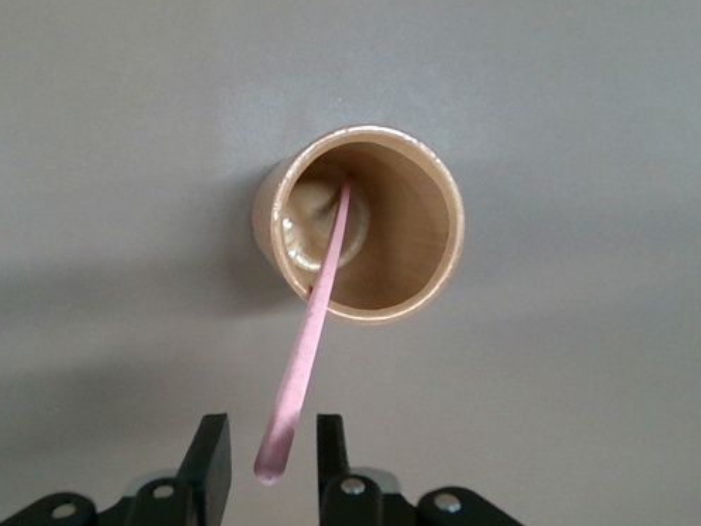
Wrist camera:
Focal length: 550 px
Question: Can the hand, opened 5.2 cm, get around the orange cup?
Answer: no

